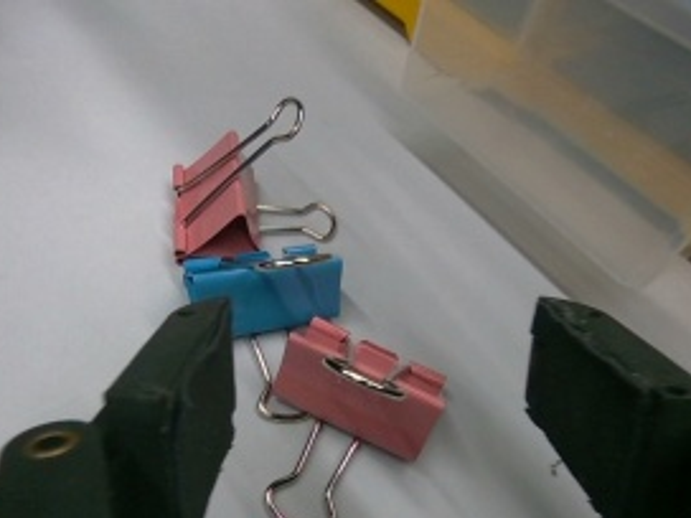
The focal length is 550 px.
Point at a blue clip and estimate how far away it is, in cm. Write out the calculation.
Location: (262, 290)
Endpoints: (191, 300), (340, 283)
Span in the image = √((340 − 191)² + (300 − 283)²) = 150 px
Actual span ≈ 4.1 cm
Distance = focal length × actual span ÷ span in the image = 550 × 4.1 ÷ 150 = 15.0 cm
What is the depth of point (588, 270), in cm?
20.3
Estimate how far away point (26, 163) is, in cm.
19.0
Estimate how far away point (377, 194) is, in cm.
21.0
